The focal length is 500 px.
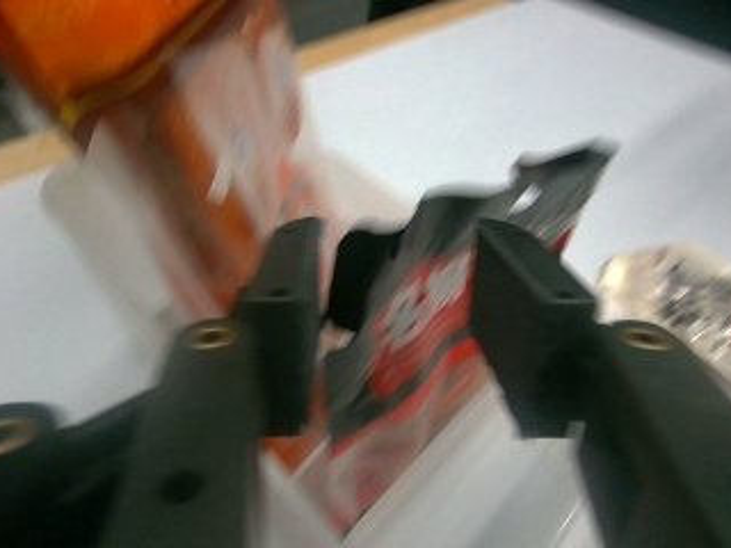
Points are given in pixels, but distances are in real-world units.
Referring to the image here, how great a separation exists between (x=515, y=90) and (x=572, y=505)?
0.363m

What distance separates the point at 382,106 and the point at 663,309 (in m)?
0.261

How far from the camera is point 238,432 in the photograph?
0.057 meters

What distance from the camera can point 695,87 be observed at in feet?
1.581

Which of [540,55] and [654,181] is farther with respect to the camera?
[540,55]

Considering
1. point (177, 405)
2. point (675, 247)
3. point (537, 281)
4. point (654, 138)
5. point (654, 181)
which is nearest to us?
point (177, 405)

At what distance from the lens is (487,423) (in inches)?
9.06

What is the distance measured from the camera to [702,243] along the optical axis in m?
0.329

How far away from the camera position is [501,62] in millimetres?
486

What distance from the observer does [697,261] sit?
0.302m

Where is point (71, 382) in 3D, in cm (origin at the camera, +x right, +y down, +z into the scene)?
(-13.8, 5.1, 23.1)

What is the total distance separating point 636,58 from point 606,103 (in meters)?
0.122

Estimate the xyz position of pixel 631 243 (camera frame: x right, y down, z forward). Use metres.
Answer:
(0.174, -0.020, 0.323)

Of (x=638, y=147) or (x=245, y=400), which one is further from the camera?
(x=638, y=147)

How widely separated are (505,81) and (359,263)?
42.2 centimetres

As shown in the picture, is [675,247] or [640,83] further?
[640,83]

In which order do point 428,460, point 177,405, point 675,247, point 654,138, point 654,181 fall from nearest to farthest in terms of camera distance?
point 177,405 → point 428,460 → point 675,247 → point 654,181 → point 654,138

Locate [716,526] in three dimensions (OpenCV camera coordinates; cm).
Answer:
(3.2, 2.3, 4.6)

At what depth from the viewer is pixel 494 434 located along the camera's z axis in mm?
226

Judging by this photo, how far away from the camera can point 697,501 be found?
4.8cm

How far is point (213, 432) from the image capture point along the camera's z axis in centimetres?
5.7

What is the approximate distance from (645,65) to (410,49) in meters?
0.245

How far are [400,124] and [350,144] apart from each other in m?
0.052
